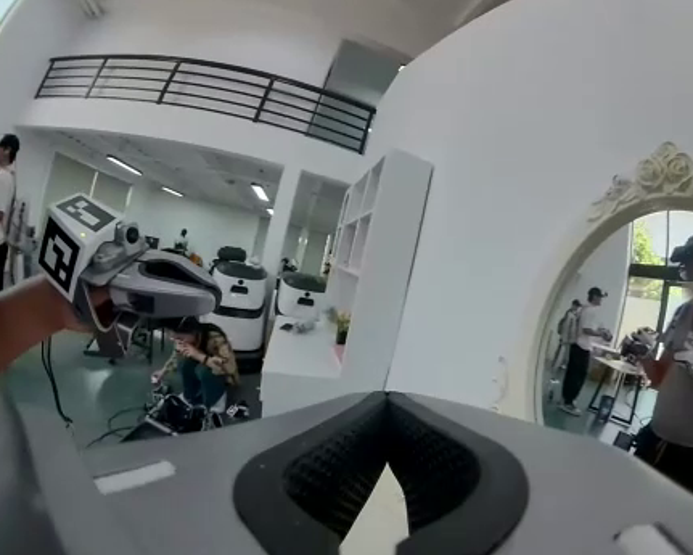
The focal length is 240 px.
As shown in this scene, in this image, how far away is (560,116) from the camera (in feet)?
1.343

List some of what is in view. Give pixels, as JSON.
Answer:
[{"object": "mirror", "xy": [679, 333]}]

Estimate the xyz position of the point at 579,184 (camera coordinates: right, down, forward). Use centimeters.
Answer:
(50.1, -20.5, 36.1)

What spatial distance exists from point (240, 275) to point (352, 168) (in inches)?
81.98

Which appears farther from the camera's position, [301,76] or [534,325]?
[301,76]

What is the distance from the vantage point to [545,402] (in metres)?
0.393

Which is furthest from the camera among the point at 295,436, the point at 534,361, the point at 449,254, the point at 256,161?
the point at 256,161

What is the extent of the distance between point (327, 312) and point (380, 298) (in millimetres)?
657

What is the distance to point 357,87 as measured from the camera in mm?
3778

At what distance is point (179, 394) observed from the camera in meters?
1.714

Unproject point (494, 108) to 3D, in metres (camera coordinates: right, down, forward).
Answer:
(0.537, -0.646, 0.692)

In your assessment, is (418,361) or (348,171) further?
(348,171)

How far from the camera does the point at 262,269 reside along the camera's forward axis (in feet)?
8.605

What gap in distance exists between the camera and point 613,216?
277 mm

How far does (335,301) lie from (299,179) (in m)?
2.358

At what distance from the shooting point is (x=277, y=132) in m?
3.068

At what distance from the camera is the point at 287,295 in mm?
2521

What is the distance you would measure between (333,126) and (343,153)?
550 millimetres
